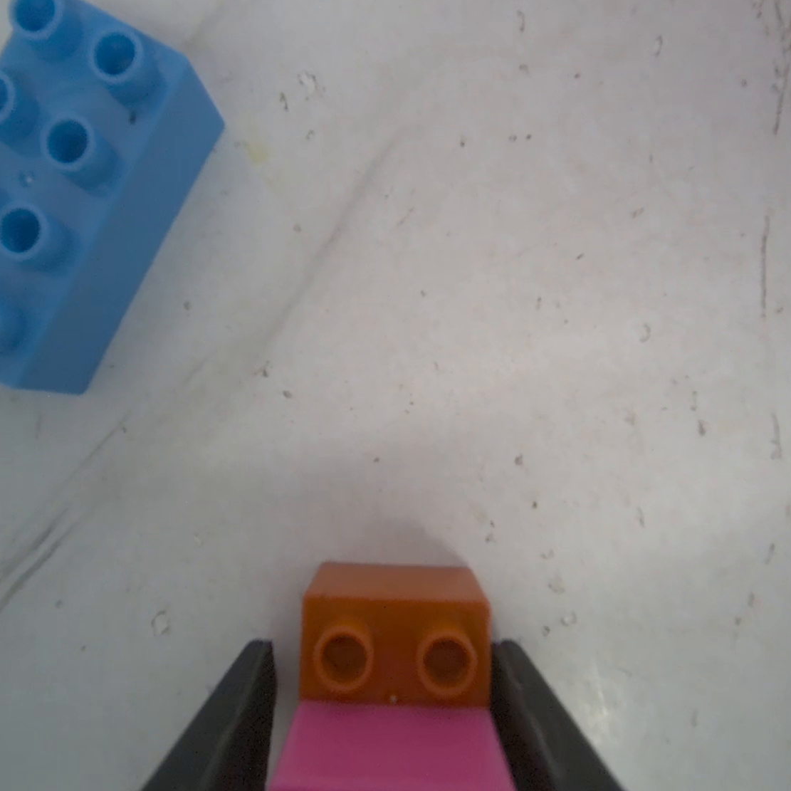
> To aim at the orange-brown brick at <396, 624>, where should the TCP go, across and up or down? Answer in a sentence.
In the plane perpendicular to the gripper's axis, the tool must move to align with the orange-brown brick at <396, 624> by 0.001 m right and 0.022 m up.
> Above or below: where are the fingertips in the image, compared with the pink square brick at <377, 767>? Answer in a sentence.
The fingertips appear above the pink square brick at <377, 767> in the image.
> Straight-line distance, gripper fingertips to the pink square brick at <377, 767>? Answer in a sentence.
The distance from the fingertips to the pink square brick at <377, 767> is 0.029 m.
